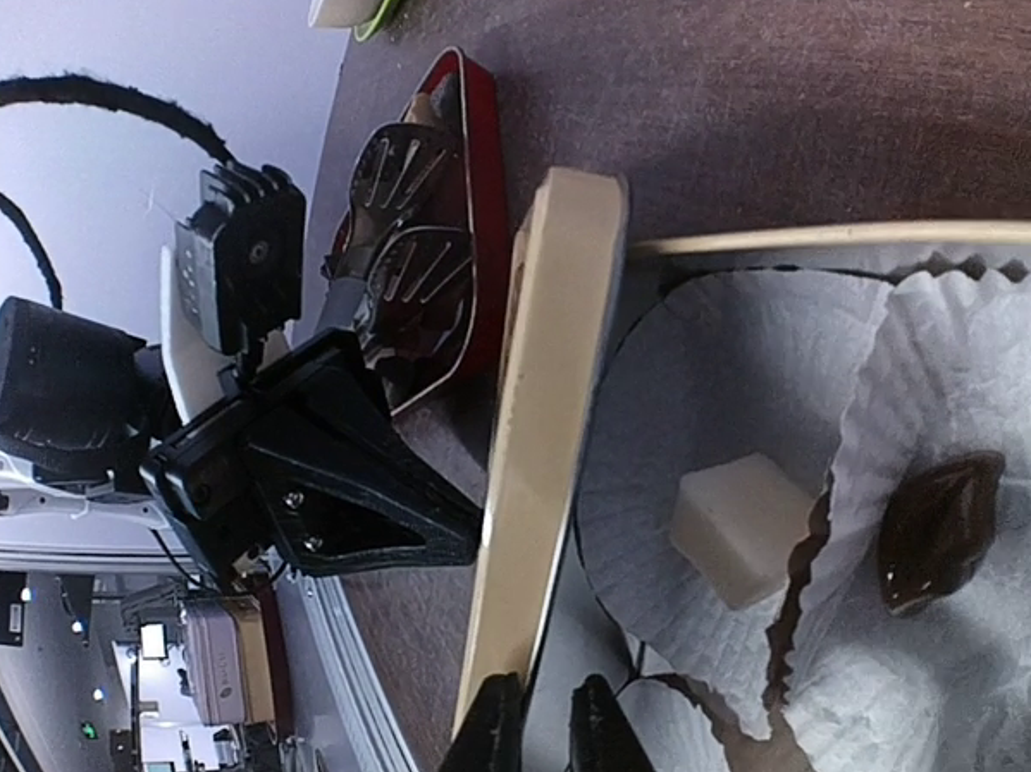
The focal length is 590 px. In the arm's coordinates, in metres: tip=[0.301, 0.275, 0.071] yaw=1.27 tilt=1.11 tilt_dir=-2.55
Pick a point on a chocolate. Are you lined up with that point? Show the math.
Chocolate: pixel (938, 518)
Going straight down, the gripper lands at: (724, 649)
Offset right in the image ≈ 0.050 m
Offset up in the image ≈ 0.029 m
Image right, in the arm's axes = (cos(yaw), sin(yaw)) = (cos(1.27), sin(1.27)) = (0.296, 0.955)
Image up, in the arm's axes = (-sin(yaw), cos(yaw)) = (-0.955, 0.296)
Move = offset right × image right + offset up × image up = 0.050 × (0.296, 0.955) + 0.029 × (-0.955, 0.296) = (-0.013, 0.056) m
New position = tip + move = (0.301, 0.275) + (-0.013, 0.056) = (0.288, 0.331) m
Length of the move = √((-0.013)² + 0.056²) = 0.057 m
Lined up (within 0.02 m)? 0.057 ≥ 0.02, so no
